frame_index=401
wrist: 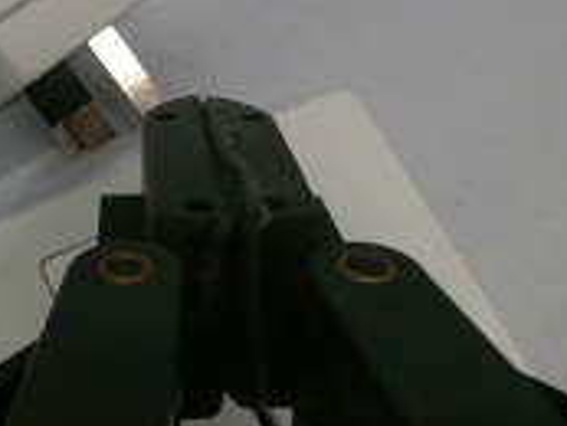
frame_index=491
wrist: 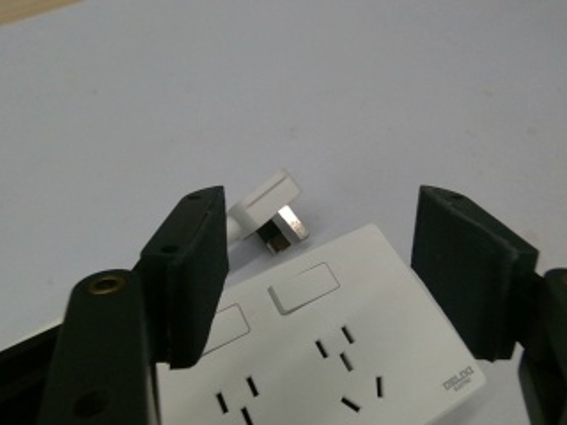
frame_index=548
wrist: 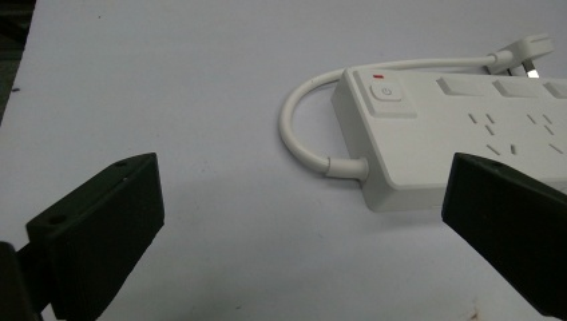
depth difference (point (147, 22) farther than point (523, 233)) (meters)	0.146
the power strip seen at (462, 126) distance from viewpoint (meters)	0.167
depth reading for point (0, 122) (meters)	0.153
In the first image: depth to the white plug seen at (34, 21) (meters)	0.110
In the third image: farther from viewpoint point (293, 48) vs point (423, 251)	point (293, 48)
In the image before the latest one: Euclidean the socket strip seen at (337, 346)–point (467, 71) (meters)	0.243
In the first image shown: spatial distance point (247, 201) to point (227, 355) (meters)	0.018
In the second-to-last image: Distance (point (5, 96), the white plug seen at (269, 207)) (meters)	0.212
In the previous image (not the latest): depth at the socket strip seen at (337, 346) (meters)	0.158
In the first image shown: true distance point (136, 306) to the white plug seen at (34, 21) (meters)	0.065
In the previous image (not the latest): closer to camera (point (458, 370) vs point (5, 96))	point (458, 370)
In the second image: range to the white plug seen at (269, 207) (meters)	0.185
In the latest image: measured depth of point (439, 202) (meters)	0.155
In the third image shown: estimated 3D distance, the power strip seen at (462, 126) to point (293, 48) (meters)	0.131
